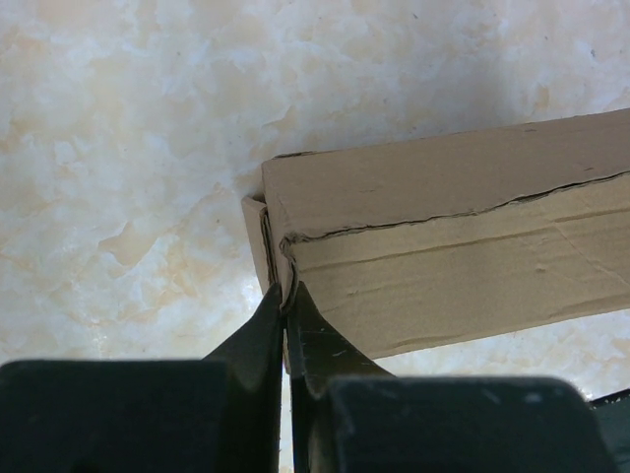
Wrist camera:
Estimate the real-world distance between the spot at (x=575, y=193) and the spot at (x=44, y=333).
around 13.5 in
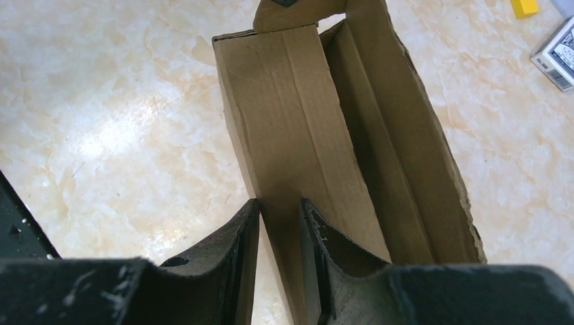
Estimate the real-world distance between the spot at (x=468, y=283) and the spot at (x=403, y=78).
around 4.9 in
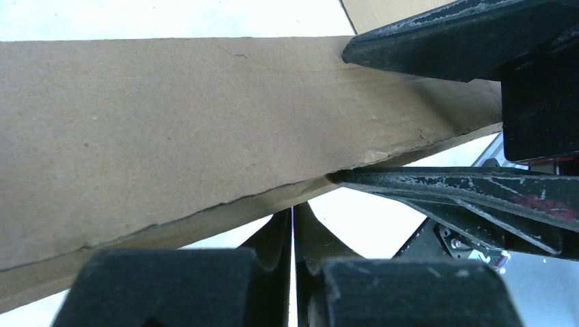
Estimate the real-world distance between the spot at (x=455, y=222) and the spot at (x=229, y=188).
around 3.7 in
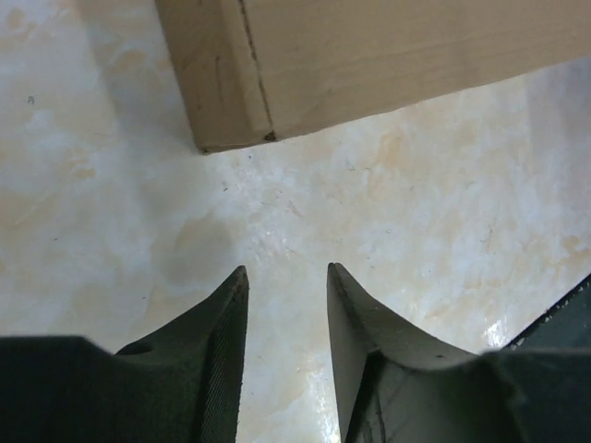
Estimate the real-world distance between the spot at (x=170, y=72) and the spot at (x=487, y=92).
around 7.9 in
